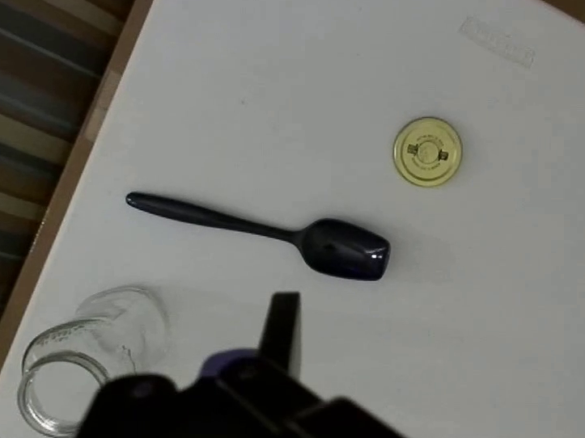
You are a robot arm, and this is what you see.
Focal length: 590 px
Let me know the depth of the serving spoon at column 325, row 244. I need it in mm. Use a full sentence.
The range from the camera to the serving spoon at column 325, row 244 is 563 millimetres.
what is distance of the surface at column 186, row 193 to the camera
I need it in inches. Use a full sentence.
The depth of the surface at column 186, row 193 is 22.7 inches.
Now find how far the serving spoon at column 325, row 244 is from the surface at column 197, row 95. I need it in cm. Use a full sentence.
The vector from the surface at column 197, row 95 to the serving spoon at column 325, row 244 has a length of 18.1 centimetres.
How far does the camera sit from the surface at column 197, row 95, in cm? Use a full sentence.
The estimated depth of the surface at column 197, row 95 from the camera is 56.7 centimetres.
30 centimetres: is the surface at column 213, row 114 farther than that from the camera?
yes
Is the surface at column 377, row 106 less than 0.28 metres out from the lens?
no
